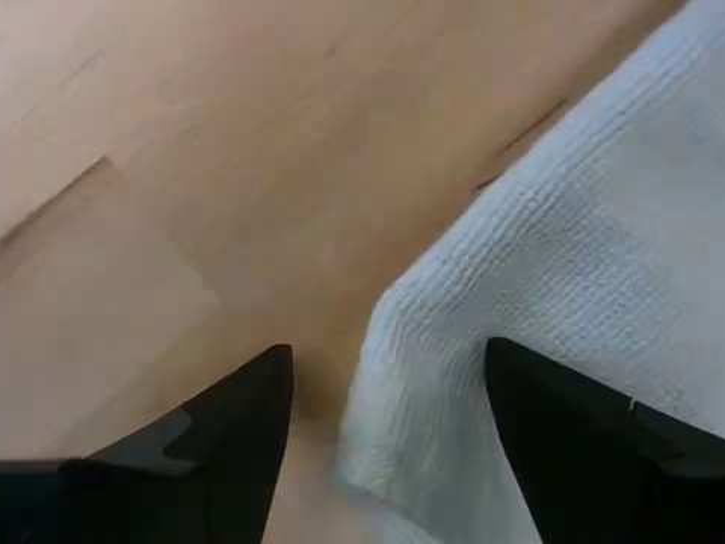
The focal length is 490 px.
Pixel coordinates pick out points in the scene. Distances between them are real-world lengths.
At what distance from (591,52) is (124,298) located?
0.390 ft

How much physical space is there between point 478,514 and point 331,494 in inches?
1.32

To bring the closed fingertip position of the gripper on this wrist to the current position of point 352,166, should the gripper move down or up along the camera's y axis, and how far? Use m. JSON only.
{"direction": "up", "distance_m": 0.044}

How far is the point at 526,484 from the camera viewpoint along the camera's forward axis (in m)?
0.089

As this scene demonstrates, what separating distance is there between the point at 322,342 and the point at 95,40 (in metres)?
0.084

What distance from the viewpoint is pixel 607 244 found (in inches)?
4.29

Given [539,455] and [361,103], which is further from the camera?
[361,103]

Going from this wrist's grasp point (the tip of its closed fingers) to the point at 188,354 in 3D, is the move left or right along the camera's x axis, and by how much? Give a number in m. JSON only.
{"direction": "left", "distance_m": 0.047}

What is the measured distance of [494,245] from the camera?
0.105m

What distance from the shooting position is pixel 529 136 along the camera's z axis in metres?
0.111

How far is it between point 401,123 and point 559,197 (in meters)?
0.038

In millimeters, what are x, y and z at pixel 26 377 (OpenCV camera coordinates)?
(-76, 24, 108)

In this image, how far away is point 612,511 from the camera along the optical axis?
0.066m

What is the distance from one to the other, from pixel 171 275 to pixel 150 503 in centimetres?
7.2

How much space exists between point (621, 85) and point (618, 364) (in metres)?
0.062

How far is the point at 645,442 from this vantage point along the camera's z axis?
6.3cm

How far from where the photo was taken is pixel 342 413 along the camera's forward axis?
4.33 inches

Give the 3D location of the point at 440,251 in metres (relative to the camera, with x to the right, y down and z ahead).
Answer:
(0.017, -0.004, 0.105)

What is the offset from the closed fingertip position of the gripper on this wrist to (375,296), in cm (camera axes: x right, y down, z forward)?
(-0.5, -1.5, 0.1)

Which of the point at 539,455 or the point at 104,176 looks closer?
the point at 539,455

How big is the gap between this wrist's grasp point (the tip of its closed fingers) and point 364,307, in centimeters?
1.4

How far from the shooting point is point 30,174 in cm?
10.7

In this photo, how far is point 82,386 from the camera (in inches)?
4.25

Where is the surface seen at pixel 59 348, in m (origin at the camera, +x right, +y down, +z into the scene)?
(-0.068, 0.017, 0.108)
